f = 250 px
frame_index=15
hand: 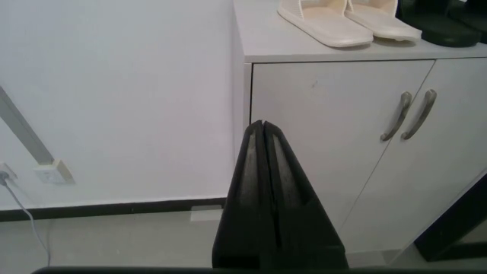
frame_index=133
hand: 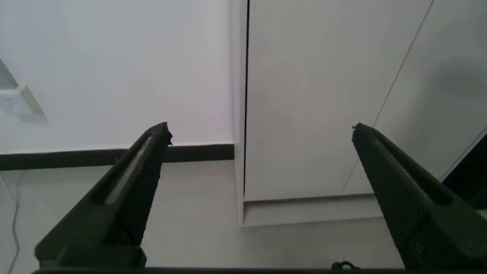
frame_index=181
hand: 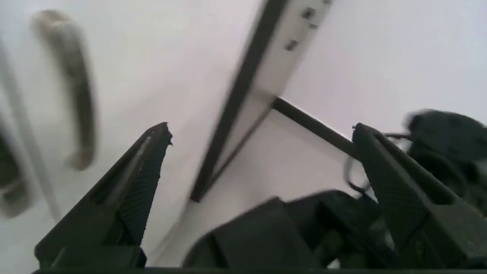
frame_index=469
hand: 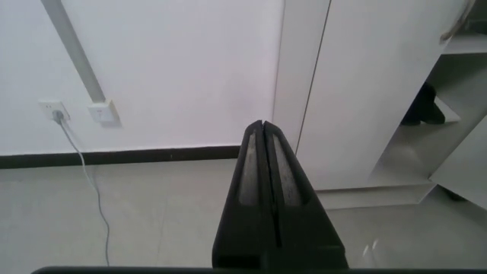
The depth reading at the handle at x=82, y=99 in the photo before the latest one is 168 mm.
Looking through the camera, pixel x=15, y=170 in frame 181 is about 144 mm away.
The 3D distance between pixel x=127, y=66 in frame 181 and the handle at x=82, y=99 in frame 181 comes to 51 mm.
